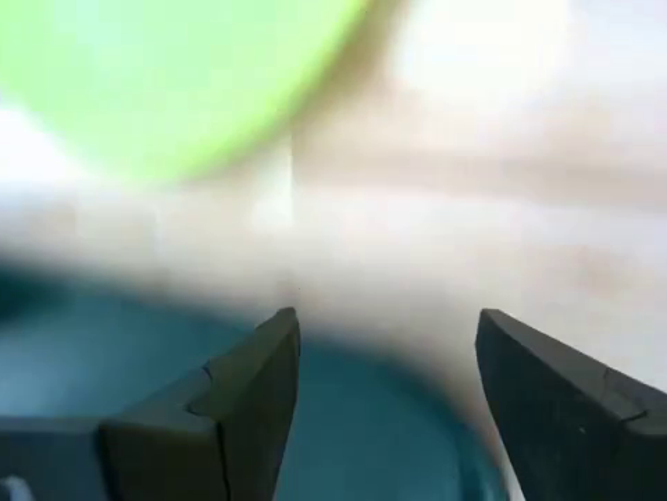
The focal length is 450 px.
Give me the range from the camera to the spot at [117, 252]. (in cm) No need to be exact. Approximately 26 centimeters.
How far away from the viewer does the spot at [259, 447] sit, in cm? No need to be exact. About 7 centimeters from the camera.
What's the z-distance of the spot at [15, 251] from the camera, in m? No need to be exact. Its depth is about 0.30 meters.
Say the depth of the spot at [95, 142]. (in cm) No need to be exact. Its depth is about 23 centimeters.
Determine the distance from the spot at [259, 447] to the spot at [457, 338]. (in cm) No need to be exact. The distance is about 12 centimeters.
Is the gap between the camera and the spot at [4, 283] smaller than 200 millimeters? no
